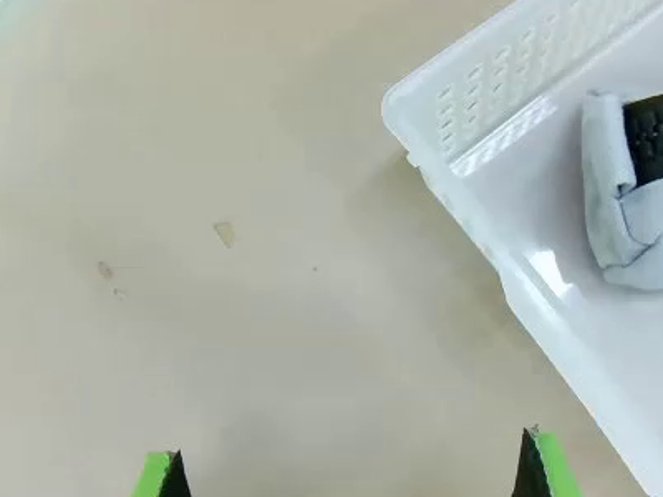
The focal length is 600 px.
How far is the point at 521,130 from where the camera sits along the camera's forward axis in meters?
0.245

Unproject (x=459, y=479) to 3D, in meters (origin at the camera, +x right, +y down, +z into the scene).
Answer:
(0.053, 0.093, 0.228)

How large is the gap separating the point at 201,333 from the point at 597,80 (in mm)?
208

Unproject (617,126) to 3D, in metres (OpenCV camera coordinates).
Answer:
(0.108, -0.047, 0.208)

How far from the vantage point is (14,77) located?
291 millimetres

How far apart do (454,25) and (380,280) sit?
123 mm

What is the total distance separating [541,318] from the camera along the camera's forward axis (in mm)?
165

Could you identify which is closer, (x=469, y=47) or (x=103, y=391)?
(x=469, y=47)

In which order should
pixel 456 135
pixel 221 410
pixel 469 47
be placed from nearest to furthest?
1. pixel 469 47
2. pixel 456 135
3. pixel 221 410

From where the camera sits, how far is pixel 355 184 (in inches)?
10.01

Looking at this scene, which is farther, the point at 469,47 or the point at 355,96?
the point at 355,96

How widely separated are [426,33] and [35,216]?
0.208 m

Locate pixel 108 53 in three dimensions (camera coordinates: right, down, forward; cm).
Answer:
(-11.3, -10.1, 28.4)

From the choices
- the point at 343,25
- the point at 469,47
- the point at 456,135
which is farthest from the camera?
the point at 343,25

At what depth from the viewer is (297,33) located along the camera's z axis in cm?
27.1

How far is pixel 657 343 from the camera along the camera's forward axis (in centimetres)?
22.3

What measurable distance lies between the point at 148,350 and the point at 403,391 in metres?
0.112

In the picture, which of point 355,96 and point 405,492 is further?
point 355,96

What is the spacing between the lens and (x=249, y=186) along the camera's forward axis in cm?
26.1

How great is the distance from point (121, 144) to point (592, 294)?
22.2 cm

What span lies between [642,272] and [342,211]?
0.127 meters

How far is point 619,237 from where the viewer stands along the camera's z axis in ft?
0.693

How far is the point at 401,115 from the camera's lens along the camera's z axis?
0.593 ft
